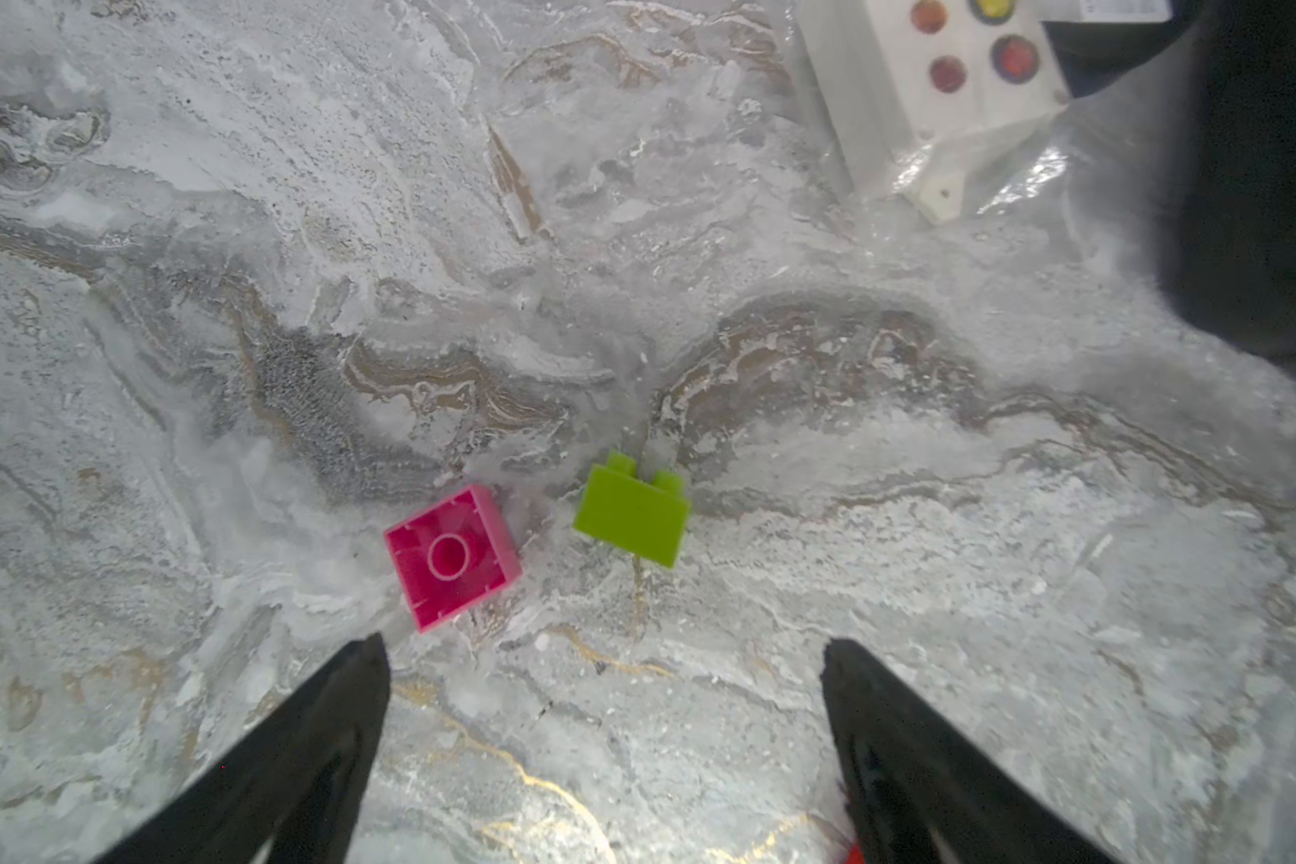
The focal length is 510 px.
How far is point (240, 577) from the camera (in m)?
0.184
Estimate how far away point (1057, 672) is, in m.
0.166
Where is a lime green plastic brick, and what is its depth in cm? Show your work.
Pixel: (632, 514)
Endpoints: (586, 488), (684, 524)
Apparent size = √((684 − 586)² + (524 − 488)²) = 104 px
Real size ≈ 3.0 cm
Distance = focal length × real size / apparent size = 510 × 3.0 / 104 = 14.7 cm
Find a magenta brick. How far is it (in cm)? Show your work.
Pixel: (454, 555)
Endpoints: (429, 509), (475, 602)
Apparent size = √((475 − 429)² + (602 − 509)²) = 104 px
Real size ≈ 3.2 cm
Distance = focal length × real size / apparent size = 510 × 3.2 / 104 = 15.7 cm
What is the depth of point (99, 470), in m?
0.194
